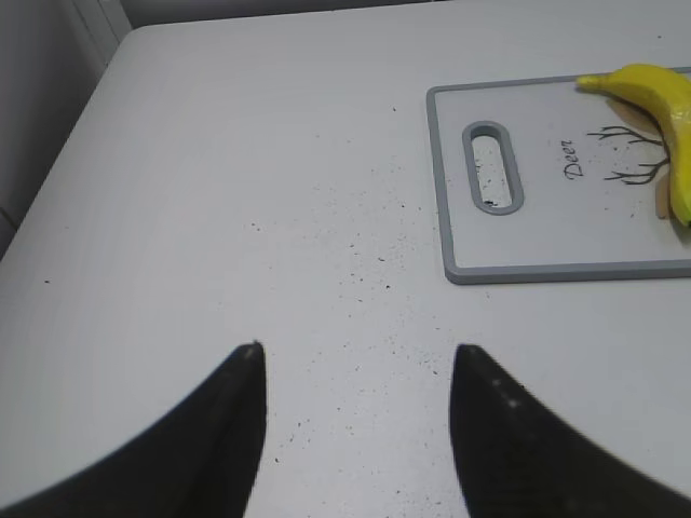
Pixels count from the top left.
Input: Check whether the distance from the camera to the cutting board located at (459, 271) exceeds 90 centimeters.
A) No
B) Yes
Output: A)
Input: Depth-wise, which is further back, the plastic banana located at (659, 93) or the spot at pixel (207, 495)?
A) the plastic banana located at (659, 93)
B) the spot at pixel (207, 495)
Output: A)
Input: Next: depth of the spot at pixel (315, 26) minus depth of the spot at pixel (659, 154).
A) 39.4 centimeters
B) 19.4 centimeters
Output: B)
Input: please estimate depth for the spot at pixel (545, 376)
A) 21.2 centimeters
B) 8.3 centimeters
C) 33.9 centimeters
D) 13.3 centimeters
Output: C)
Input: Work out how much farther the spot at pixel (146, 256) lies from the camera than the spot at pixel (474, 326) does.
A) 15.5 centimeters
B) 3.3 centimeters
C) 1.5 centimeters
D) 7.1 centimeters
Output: D)
